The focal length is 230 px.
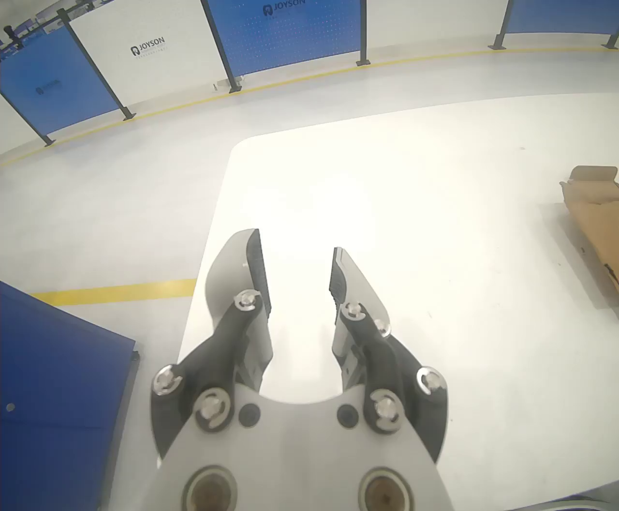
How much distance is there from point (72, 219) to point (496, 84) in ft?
12.581

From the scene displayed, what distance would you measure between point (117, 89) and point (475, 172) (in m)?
3.952

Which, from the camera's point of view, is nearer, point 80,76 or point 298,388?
point 298,388

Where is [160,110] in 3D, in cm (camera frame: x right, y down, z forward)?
(-185.5, -191.6, 293.6)

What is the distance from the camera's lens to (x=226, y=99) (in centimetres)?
267.6

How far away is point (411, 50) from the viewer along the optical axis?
2.445m

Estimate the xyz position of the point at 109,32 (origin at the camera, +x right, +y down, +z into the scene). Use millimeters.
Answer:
(-2048, -2386, 2184)

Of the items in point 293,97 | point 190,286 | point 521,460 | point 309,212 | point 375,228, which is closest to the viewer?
point 521,460

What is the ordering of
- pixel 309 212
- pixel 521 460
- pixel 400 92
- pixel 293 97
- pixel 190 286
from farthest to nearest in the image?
pixel 293 97
pixel 400 92
pixel 190 286
pixel 309 212
pixel 521 460

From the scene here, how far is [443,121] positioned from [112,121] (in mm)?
4138

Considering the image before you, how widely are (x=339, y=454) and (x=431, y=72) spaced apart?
3.084 m

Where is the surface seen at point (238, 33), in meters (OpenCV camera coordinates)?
(-0.664, -2.363, 2.328)

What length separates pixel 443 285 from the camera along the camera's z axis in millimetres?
254

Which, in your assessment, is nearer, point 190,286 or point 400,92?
point 190,286

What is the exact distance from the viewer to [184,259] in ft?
4.462

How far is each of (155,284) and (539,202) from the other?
1544 mm

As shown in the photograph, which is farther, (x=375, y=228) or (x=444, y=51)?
(x=444, y=51)

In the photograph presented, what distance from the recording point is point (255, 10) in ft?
7.132

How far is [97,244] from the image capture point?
5.220 feet

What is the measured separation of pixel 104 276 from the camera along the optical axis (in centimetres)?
139.5

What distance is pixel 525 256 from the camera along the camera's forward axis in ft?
0.834

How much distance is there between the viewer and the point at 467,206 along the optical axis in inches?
12.22

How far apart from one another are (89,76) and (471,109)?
3.955 m
